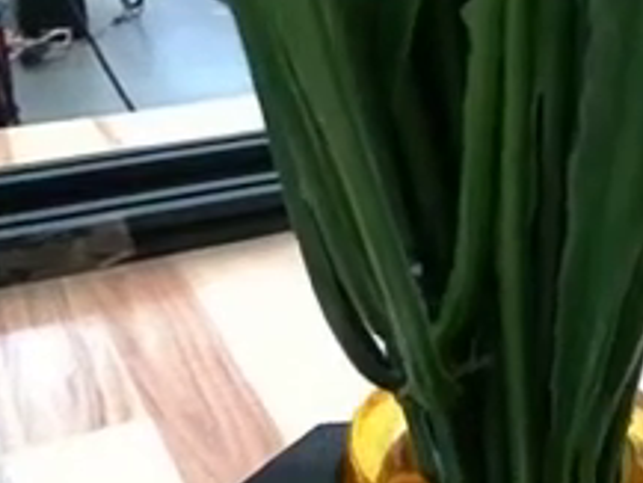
what is distance of the spot at pixel (315,330) to the camera
Answer in a sentence.
It's roughly 35.1 cm from the lens.
From where this photo was taken, how far away is the spot at pixel (78,309)? Tell me briefly.
Depth: 36.5 cm.
Between the spot at pixel (256,454) and the spot at pixel (573,217), which is further from where the shot was taken? Tell me briefly.
Probably the spot at pixel (256,454).
Checking: how far is the spot at pixel (617,410) from my camera right now? Tell me briefly.
Somewhere near 7.9 cm.
Let me know the depth of the spot at pixel (564,300). Tell me briefly.
Estimated at 7.4 cm.
i need the depth for the spot at pixel (505,404)
Tell me briefly.
Looks like 7.8 cm.
